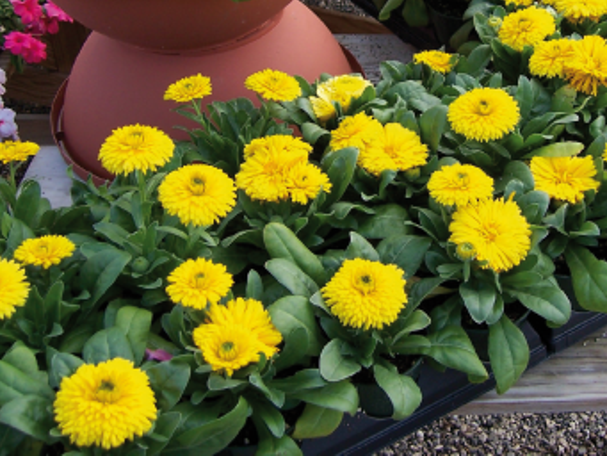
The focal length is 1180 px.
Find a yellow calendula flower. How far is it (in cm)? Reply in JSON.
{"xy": [105, 405], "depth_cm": 79.4}
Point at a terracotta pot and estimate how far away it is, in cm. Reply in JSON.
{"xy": [184, 48], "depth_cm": 118.5}
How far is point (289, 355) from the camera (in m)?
0.890
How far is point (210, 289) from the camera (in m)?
0.878
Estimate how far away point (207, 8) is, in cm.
112.2
